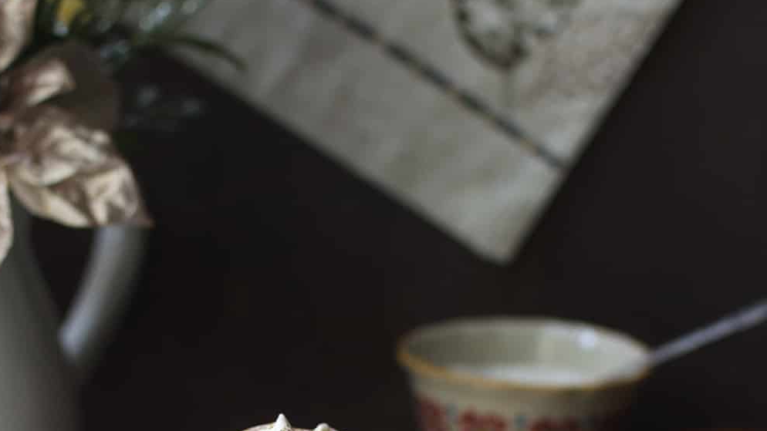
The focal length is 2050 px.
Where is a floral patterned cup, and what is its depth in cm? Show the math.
Position in the image: (527, 391)
Endpoints: (400, 363), (627, 410)
Size in pixels = sqrt((627 - 400)^2 + (410 - 363)^2) = 232 px
Real size: about 9.4 cm
Distance from the camera = focal length * real size / size in pixels = 2050 * 9.4 / 232 = 83.1 cm
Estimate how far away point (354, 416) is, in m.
0.96
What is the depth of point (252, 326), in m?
0.95
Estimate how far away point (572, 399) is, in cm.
80.2
